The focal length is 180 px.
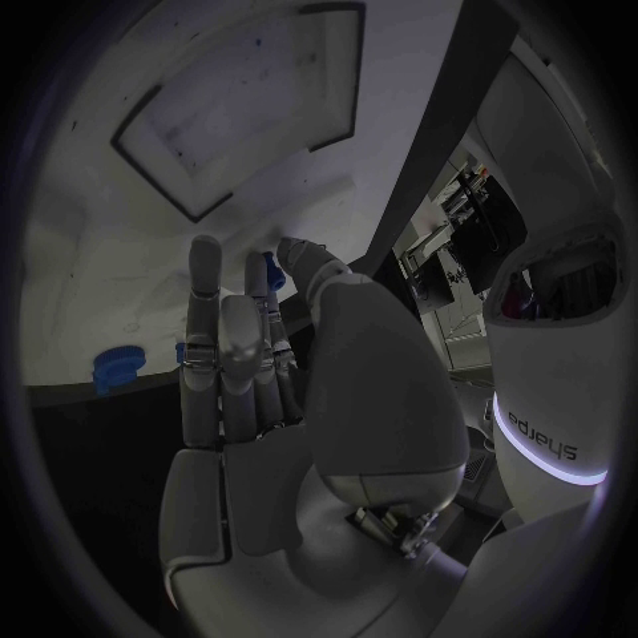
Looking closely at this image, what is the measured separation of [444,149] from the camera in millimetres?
106

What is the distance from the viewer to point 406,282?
4.284ft

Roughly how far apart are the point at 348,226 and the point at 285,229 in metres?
0.065

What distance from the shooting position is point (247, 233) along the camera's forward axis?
9.8 centimetres

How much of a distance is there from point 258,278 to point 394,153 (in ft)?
0.378

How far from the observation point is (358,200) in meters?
0.126

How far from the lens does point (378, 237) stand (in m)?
0.228

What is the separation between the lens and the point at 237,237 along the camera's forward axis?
0.322 ft

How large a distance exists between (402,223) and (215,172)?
9.77 inches

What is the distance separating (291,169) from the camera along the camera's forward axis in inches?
3.08

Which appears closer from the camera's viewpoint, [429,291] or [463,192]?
[463,192]

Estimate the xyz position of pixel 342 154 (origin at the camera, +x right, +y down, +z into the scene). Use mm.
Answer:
(15, -71, 82)

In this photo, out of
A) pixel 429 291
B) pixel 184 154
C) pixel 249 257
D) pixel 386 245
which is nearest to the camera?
pixel 184 154

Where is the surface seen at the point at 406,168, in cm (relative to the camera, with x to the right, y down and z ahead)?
(7.4, -9.7, 11.4)

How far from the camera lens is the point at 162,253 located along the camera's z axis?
0.240 ft

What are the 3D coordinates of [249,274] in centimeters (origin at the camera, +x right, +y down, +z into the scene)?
(-4.4, -2.4, 11.7)

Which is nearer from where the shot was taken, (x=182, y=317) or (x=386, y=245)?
(x=182, y=317)

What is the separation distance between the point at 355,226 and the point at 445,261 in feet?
11.372

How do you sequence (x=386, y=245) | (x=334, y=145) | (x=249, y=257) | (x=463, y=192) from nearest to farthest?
(x=334, y=145)
(x=249, y=257)
(x=386, y=245)
(x=463, y=192)

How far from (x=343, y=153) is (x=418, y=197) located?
0.145 metres

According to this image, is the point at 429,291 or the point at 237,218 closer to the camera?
the point at 237,218

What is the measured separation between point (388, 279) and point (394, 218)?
1214 millimetres

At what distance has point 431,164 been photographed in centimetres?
12.1
